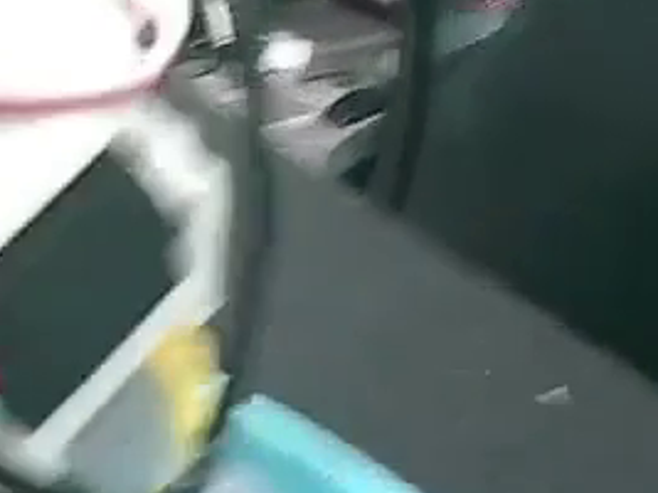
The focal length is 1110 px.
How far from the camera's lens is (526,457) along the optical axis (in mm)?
456

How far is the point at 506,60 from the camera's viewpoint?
2.315 ft

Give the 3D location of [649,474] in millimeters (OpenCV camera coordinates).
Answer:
(136, 97, 459)

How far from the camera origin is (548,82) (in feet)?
2.271

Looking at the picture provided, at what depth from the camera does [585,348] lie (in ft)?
1.712

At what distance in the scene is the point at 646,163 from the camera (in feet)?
2.218

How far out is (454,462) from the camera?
1.464ft

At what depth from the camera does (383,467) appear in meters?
0.437

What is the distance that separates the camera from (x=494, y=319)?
0.530m

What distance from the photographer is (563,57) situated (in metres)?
0.678
